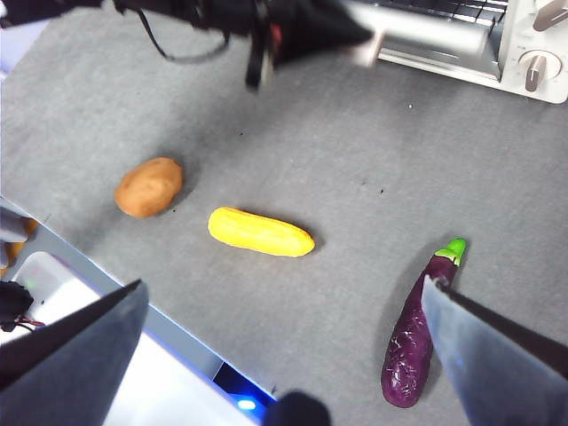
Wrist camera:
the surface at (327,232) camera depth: 46.8 cm
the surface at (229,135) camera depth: 56.2 cm
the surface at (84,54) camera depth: 72.6 cm
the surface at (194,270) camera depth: 50.6 cm
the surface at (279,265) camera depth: 47.3 cm
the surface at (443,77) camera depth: 48.9 cm
